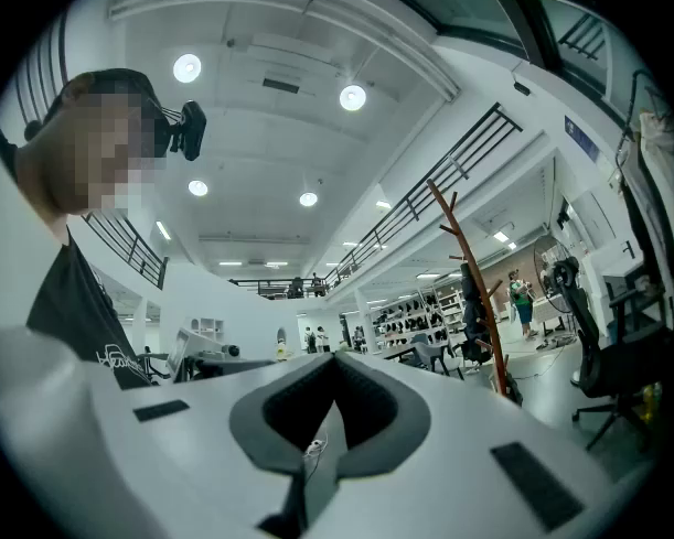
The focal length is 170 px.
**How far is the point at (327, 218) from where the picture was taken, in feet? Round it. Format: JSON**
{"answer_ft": 22}

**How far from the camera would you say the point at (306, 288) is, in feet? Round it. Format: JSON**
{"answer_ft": 23}

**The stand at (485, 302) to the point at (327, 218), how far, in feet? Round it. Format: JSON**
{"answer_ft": 22}

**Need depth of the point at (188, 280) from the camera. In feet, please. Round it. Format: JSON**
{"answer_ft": 12}

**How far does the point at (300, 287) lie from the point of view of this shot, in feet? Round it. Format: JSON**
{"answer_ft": 23}

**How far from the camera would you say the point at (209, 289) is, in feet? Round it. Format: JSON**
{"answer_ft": 13}

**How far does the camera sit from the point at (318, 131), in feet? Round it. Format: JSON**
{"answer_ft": 12}

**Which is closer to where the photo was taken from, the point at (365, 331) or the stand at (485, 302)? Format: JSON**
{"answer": "stand at (485, 302)"}

